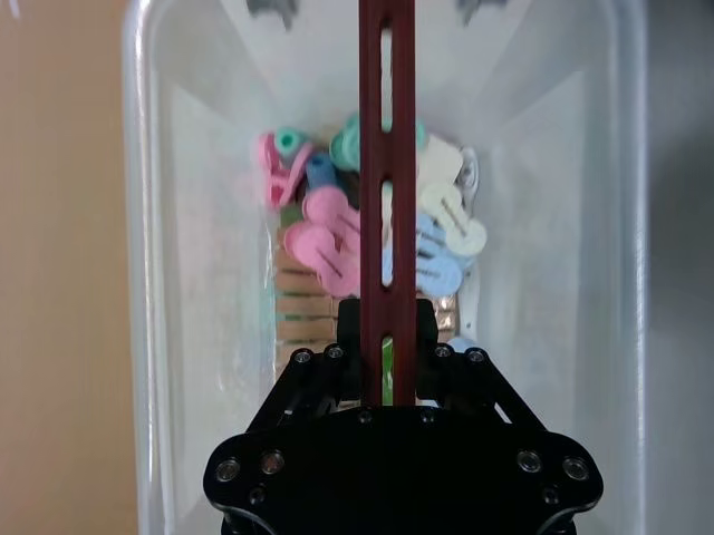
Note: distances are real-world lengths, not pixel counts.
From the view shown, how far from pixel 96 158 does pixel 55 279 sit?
0.347 ft

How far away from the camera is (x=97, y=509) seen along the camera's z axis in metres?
0.368

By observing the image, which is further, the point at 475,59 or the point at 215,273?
the point at 215,273

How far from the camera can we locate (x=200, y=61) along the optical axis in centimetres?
20.1

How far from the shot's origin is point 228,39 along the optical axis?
0.202 meters

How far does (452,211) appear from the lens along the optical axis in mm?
290

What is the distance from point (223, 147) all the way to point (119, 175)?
0.153m

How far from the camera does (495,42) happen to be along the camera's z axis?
0.709 feet

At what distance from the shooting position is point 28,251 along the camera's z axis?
14.12 inches

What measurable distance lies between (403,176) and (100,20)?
342mm

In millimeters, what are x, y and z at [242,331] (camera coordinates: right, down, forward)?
(-78, 44, 304)

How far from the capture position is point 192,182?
221mm

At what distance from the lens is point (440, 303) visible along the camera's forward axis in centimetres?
31.7

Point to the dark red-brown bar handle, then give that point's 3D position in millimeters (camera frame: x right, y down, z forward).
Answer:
[387, 168], at (11, -34, 151)

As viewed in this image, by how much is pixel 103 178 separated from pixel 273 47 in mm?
221

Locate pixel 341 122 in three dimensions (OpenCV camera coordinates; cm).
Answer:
(-0.9, -9.9, 29.6)

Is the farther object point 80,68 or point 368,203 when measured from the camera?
point 80,68

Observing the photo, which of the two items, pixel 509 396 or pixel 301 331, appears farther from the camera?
pixel 301 331
